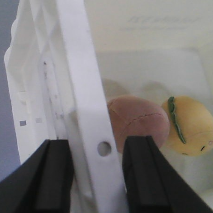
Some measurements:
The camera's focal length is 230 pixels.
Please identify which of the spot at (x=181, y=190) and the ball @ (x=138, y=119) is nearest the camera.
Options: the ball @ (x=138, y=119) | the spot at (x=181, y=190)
the spot at (x=181, y=190)

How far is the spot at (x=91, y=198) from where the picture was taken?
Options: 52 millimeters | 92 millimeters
92 millimeters

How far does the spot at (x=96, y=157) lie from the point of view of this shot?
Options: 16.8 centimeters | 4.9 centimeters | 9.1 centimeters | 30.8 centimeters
9.1 centimeters

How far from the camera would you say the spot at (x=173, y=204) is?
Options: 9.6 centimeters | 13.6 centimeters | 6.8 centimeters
6.8 centimeters

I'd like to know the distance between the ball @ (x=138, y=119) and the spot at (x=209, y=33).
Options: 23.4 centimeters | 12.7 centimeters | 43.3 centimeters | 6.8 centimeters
23.4 centimeters

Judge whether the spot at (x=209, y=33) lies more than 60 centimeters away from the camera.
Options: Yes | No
No

